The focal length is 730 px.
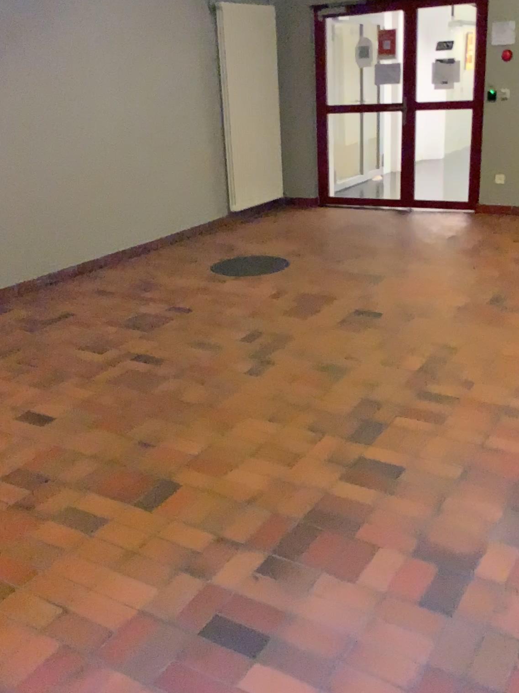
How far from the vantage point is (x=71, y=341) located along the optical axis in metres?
4.47

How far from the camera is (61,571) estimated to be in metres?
2.39

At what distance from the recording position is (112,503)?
275cm

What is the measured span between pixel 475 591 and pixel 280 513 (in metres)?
0.74

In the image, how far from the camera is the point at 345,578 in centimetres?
229

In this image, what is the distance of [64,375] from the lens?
3.96m

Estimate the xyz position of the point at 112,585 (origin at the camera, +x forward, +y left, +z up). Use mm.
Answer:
(2313, 463, -751)

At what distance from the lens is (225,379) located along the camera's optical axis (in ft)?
12.5

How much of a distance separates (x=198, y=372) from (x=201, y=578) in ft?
5.57

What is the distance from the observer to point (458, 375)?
368cm

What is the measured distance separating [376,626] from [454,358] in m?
2.08

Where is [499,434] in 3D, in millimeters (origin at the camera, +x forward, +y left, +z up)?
(3097, -1021, -373)

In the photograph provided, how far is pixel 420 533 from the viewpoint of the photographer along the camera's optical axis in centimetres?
248

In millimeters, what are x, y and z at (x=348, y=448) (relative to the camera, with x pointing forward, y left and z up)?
(3068, -376, -426)

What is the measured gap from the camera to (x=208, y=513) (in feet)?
8.73
